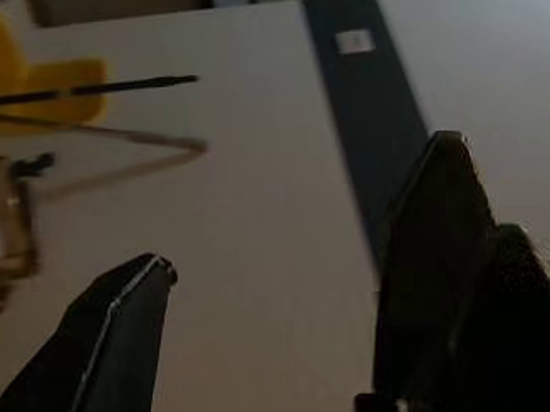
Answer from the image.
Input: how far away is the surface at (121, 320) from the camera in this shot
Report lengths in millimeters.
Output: 88
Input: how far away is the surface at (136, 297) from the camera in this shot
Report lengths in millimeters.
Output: 96
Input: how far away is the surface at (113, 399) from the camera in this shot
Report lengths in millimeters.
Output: 83
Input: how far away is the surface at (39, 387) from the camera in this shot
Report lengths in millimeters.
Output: 79
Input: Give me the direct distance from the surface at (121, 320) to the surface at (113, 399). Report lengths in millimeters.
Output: 10
